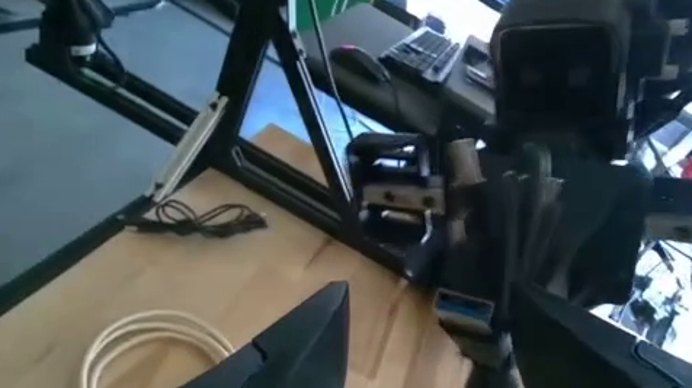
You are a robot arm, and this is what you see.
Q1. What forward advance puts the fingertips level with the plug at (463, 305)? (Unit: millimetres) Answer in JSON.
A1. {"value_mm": 22}

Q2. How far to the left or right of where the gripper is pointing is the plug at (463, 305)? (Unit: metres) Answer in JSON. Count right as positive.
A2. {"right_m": 0.010}

